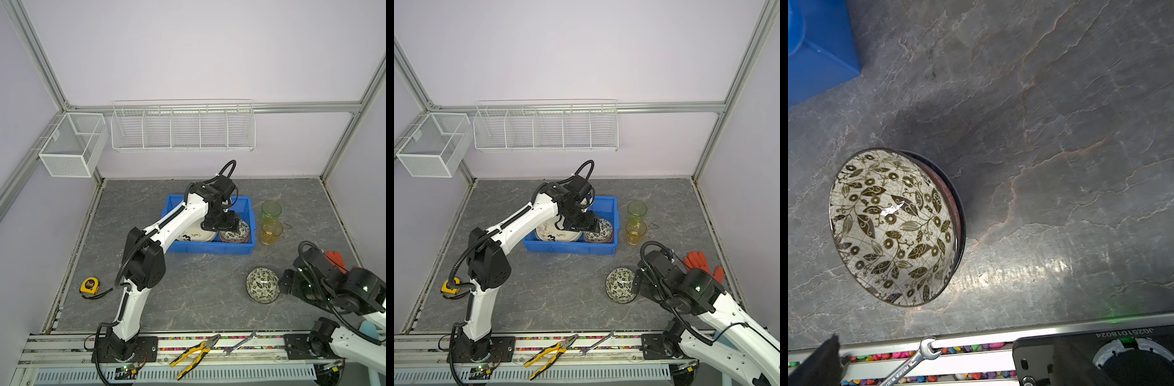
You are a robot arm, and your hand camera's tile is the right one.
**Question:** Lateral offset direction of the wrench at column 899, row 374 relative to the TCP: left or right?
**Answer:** To grasp the wrench at column 899, row 374, the jaws have to slide left.

